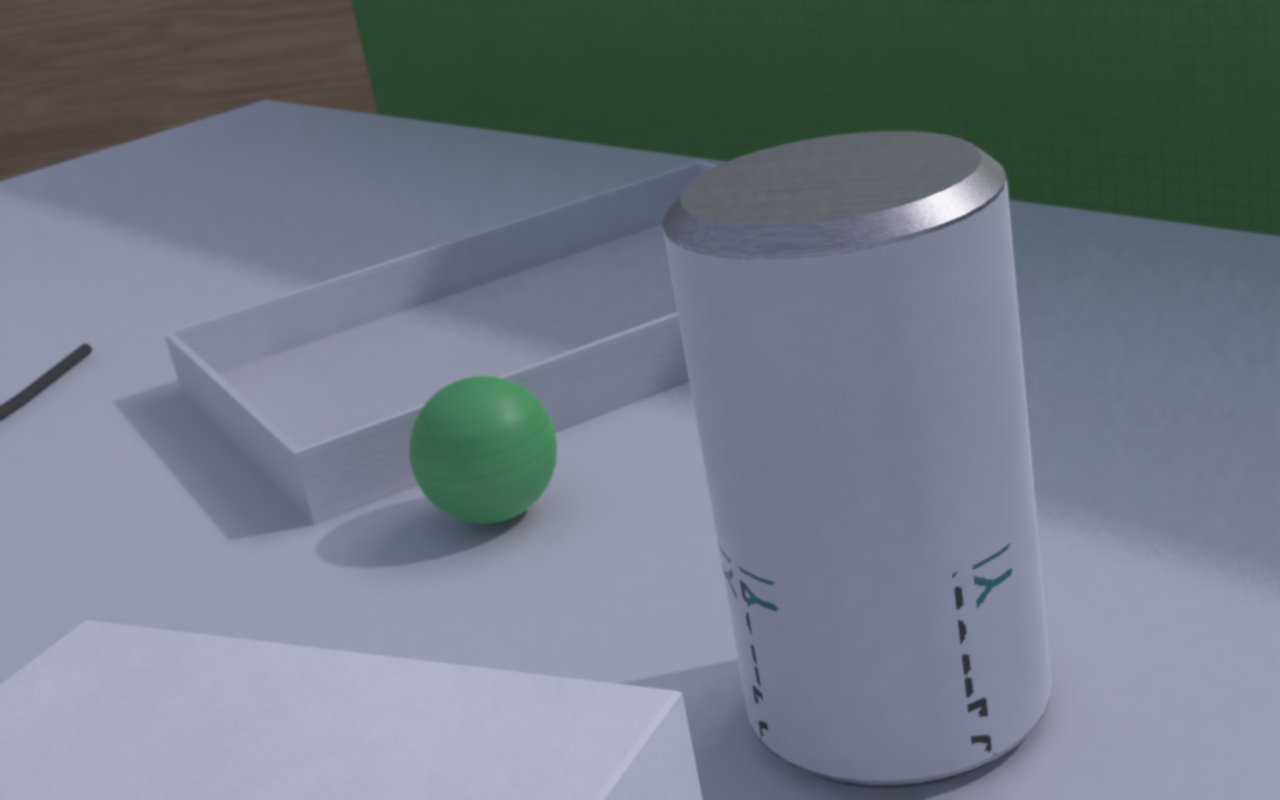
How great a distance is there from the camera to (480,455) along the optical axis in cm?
45.9

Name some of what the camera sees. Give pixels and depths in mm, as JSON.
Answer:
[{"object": "can", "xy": [867, 450], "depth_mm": 304}]

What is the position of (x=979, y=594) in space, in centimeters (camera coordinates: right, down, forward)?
(6.6, 3.8, 32.0)

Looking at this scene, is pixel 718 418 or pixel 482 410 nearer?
pixel 718 418

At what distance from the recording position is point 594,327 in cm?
61.4

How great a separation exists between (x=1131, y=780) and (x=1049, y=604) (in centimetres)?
7.0

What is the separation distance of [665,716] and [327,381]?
0.388 m

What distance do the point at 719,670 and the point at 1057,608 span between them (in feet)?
0.266

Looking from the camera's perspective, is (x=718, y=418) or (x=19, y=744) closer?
(x=19, y=744)

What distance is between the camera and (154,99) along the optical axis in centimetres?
405.1

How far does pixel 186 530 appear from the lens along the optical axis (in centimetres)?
51.6

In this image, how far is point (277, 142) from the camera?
3.393 ft

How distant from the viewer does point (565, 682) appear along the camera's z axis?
25.7 centimetres

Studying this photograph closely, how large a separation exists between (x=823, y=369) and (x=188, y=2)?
390.1cm

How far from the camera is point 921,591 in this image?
1.035 feet

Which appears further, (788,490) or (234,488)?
(234,488)

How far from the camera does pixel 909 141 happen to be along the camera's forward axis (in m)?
0.329

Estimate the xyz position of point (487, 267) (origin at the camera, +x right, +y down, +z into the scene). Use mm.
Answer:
(-63, -55, 683)
